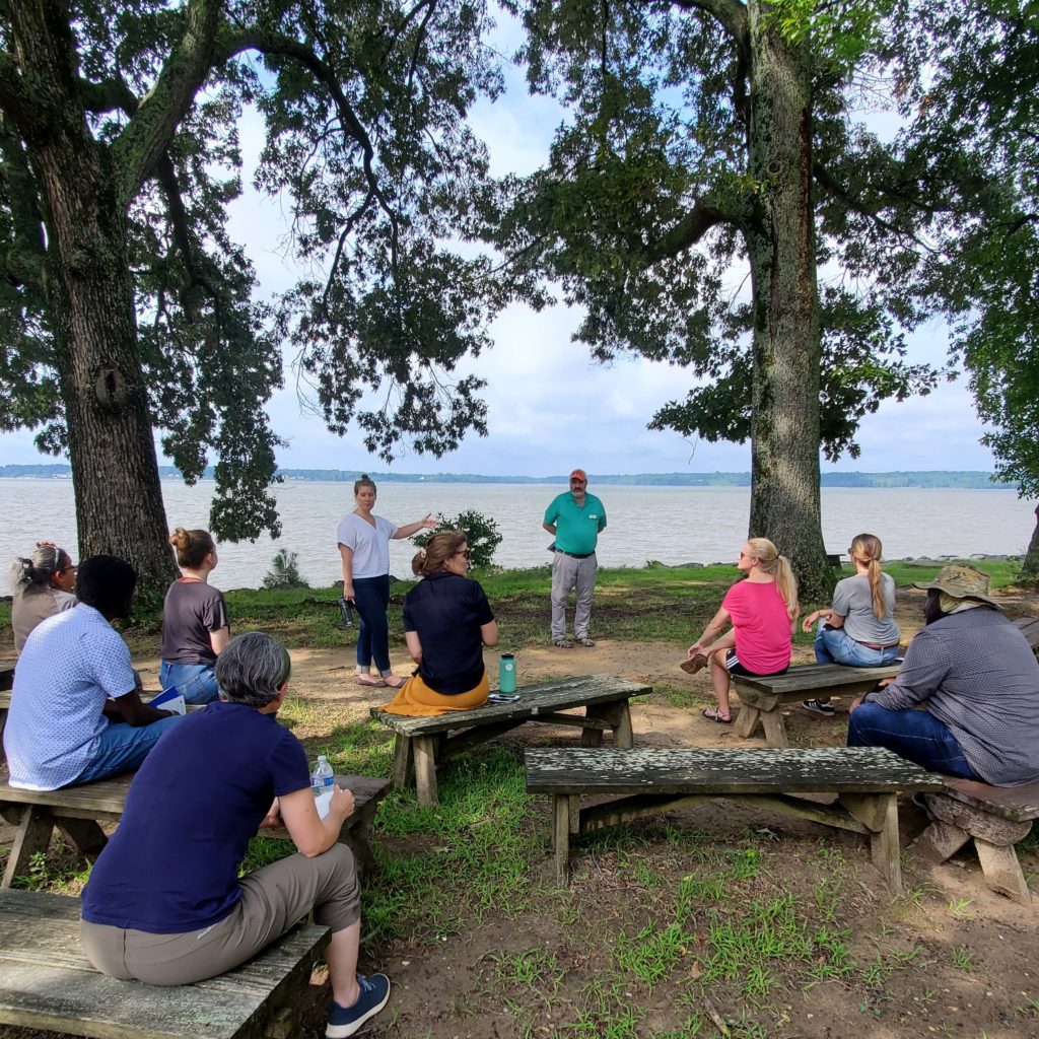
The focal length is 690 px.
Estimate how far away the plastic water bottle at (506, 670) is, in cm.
426.6
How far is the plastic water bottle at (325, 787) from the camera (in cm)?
254.9
